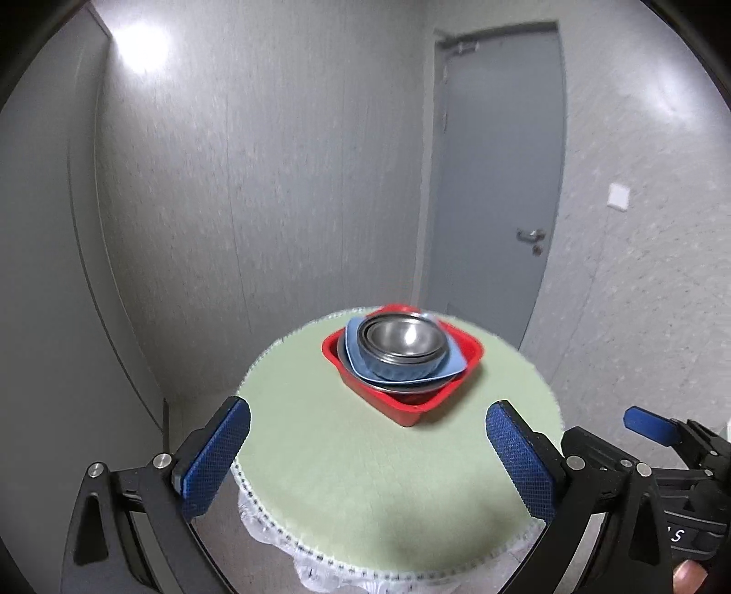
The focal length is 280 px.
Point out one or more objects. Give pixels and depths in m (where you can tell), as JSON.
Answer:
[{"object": "grey door", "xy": [498, 206], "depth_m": 1.026}, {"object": "red square basin", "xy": [411, 409]}, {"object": "blue dish", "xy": [411, 373]}, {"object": "round green table", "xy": [357, 457]}]

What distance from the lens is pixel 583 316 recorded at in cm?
78.7

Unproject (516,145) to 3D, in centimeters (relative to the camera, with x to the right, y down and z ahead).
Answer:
(61.4, -68.5, 84.4)

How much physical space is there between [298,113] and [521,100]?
0.985 m

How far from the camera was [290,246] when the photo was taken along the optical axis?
4.651 ft

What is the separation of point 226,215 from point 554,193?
1.386m

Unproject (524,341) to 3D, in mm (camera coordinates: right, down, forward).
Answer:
(692, 91, 1057)

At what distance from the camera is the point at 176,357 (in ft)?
4.446

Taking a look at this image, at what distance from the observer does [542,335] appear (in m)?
0.970

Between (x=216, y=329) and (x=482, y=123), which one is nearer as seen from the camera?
(x=482, y=123)

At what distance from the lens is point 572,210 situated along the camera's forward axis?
0.730m

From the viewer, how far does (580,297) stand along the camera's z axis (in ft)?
2.576

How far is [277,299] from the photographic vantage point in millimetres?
1529

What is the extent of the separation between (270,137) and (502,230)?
1110 mm

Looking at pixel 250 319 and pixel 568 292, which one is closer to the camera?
pixel 568 292

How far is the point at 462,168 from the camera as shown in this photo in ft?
3.708

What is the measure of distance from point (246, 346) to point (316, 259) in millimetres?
656
